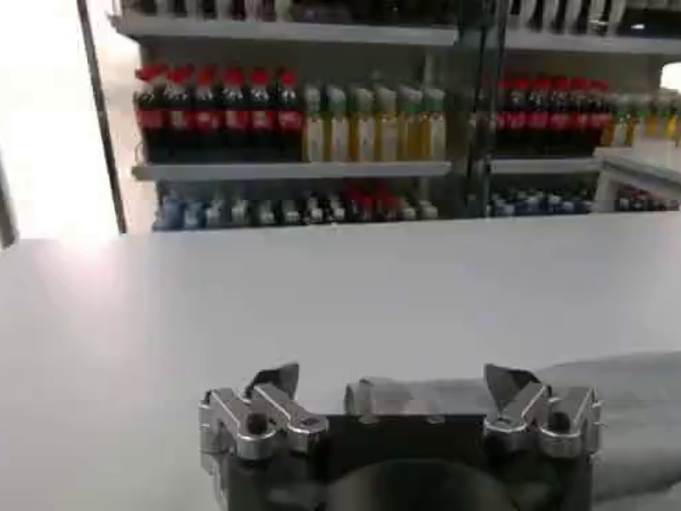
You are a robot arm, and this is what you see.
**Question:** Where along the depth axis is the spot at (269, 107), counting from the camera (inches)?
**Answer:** around 49.3 in

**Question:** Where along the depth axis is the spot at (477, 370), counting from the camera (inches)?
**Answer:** around 12.2 in

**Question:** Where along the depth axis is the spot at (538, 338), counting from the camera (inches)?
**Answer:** around 13.6 in

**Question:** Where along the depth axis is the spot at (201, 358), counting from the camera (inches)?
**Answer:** around 12.7 in

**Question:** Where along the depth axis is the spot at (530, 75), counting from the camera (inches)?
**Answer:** around 57.2 in

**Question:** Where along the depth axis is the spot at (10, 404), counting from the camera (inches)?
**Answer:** around 11.0 in

